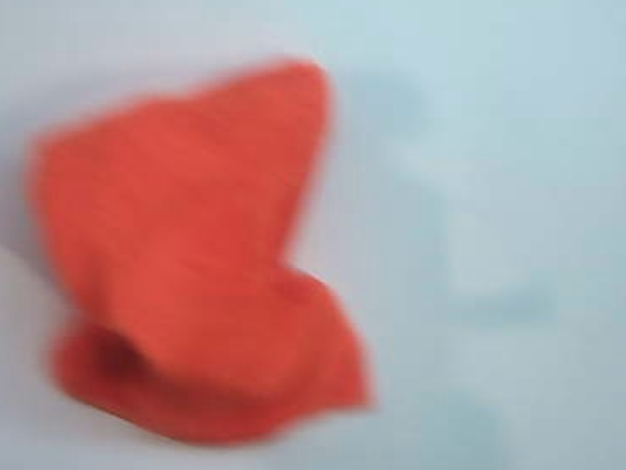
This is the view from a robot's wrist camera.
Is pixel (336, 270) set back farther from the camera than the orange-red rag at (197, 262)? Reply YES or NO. YES
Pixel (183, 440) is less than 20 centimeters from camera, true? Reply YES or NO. NO
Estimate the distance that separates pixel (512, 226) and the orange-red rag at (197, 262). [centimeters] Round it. 17
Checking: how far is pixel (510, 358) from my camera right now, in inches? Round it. 15
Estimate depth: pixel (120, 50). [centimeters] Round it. 30
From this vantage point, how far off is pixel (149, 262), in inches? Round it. 11
